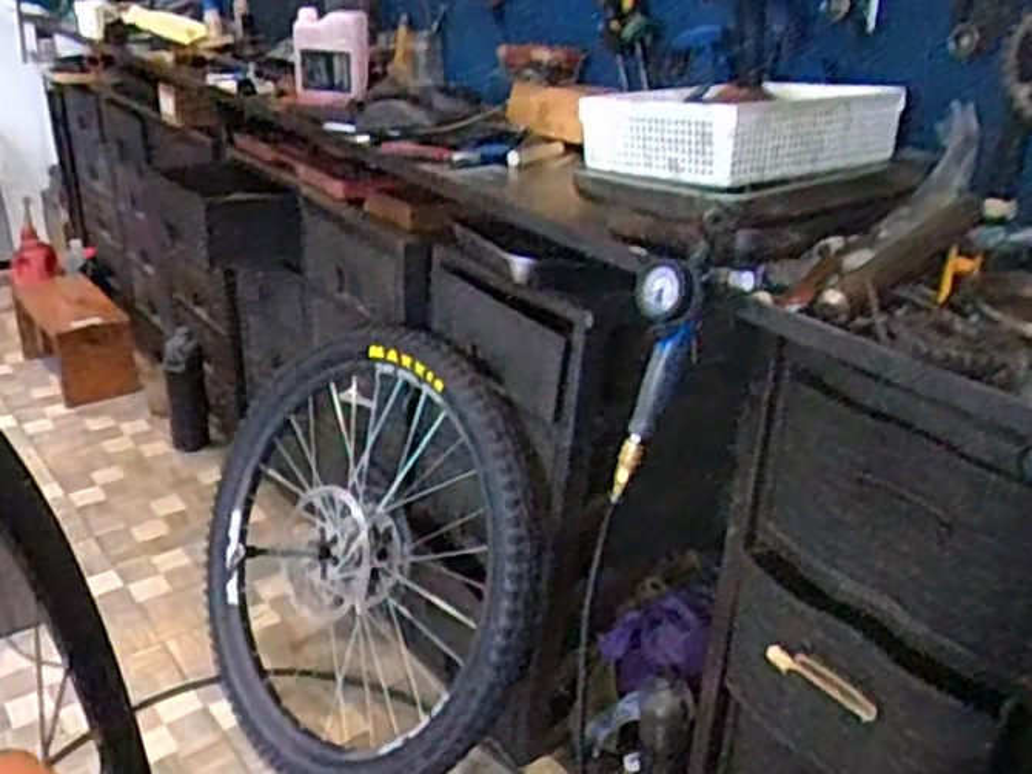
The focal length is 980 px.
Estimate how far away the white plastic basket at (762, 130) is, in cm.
119.0
